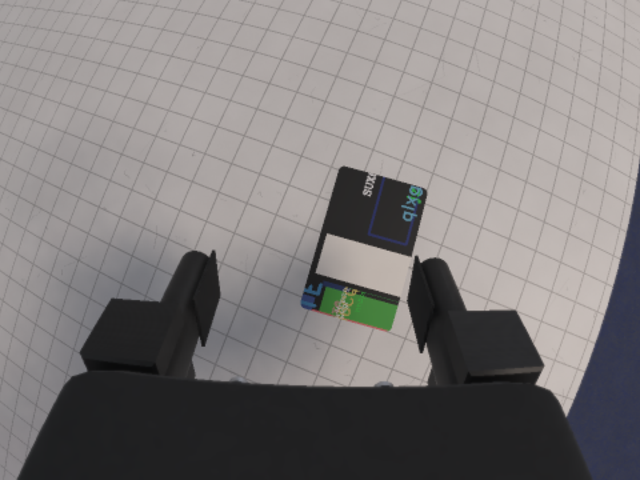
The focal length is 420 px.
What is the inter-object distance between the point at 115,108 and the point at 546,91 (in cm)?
29.5

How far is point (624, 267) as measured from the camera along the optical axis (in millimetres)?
1071

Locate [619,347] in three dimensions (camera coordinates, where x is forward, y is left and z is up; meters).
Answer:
(1.045, -0.916, -0.327)

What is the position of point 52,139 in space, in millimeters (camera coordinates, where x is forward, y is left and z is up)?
(264, 197, 74)

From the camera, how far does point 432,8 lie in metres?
0.26

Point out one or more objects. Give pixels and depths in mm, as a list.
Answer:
- card (364, 248): 241 mm

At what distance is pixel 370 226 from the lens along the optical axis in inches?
9.52

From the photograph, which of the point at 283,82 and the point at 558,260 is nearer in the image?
the point at 558,260

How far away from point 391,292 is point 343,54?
0.15m

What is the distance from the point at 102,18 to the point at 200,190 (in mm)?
178

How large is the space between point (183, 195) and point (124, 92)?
0.304 ft

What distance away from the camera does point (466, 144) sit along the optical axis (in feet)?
0.80

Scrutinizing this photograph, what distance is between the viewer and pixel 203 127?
0.840 feet

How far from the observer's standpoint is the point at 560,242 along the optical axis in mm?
234

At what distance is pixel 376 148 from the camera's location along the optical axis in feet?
0.81

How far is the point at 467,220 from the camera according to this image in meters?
0.24
